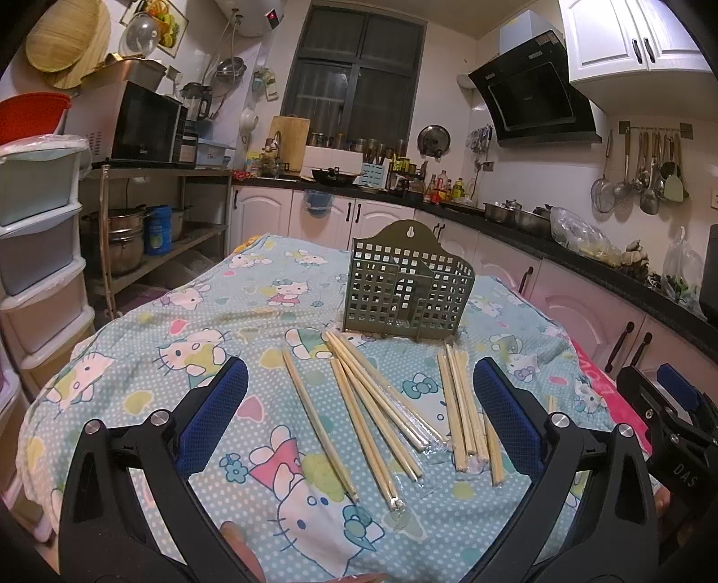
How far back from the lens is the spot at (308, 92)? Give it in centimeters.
approximately 203.9 centimeters
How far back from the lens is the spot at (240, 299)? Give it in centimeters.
approximately 41.3 centimeters
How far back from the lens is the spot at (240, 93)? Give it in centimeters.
approximately 156.7 centimeters
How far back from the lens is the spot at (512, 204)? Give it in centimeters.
approximately 118.0 centimeters
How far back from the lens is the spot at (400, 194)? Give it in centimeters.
approximately 207.3 centimeters
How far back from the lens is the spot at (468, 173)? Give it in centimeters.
approximately 209.3 centimeters
